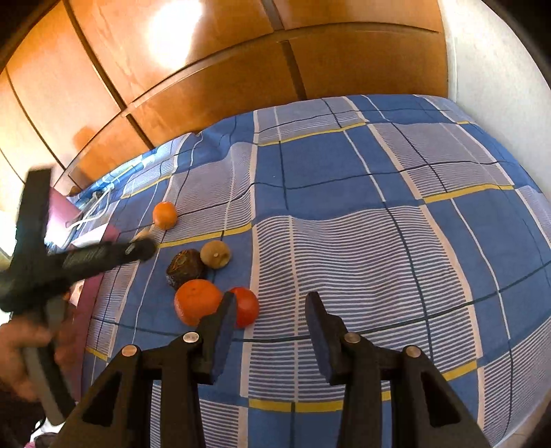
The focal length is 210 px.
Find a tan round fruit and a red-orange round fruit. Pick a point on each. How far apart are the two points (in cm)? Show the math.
Tan round fruit: pixel (215, 252), depth ≈ 17.9 cm
Red-orange round fruit: pixel (247, 302), depth ≈ 13.9 cm
Difference in the image plane ≈ 4.5 cm
Depth difference = 17.9 − 13.9 = 4.0 cm
Total distance = √(difference in the image plane² + depth difference²) = √(4.5² + 4.0²) = 6.0 cm
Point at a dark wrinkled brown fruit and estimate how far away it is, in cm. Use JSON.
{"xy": [186, 266], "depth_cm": 17.7}
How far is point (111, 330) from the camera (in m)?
0.18
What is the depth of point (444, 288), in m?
0.11
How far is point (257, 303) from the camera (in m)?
0.14
